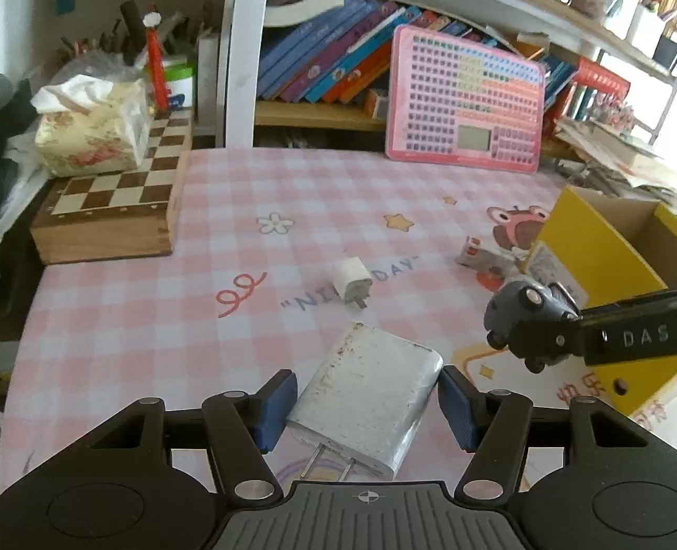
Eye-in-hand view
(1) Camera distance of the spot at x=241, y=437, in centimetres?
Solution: 7.9 cm
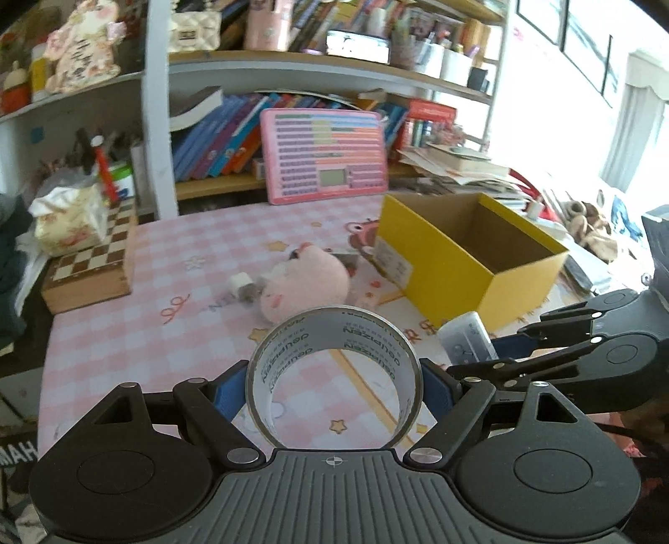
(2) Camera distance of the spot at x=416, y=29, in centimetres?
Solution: 56.4 cm
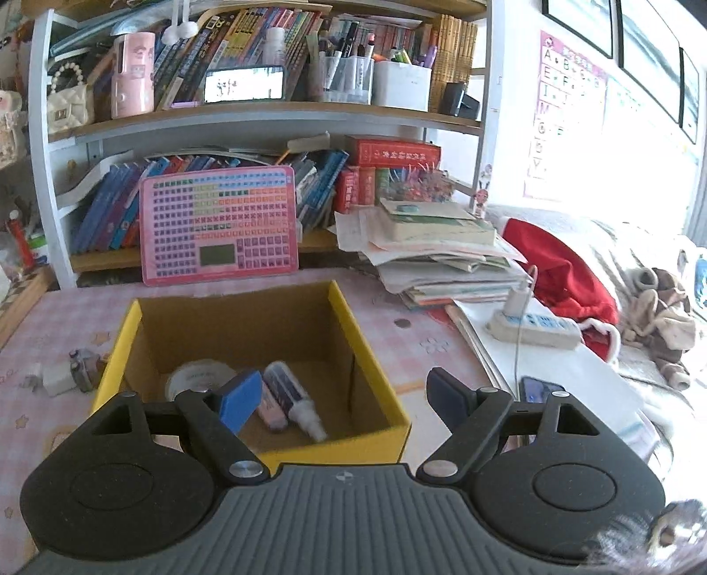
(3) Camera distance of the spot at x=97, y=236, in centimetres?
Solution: 59.7 cm
